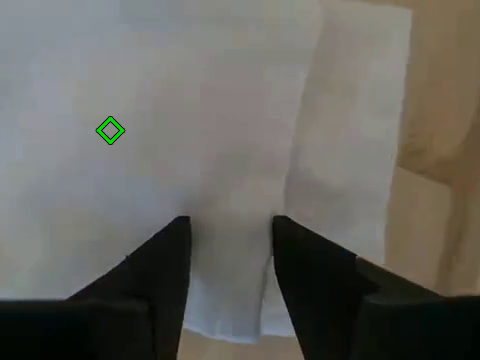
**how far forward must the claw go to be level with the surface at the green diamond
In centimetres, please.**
1.2 centimetres forward.

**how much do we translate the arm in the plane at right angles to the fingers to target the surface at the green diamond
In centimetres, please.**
Roughly 4.0 centimetres left and 3.3 centimetres up.

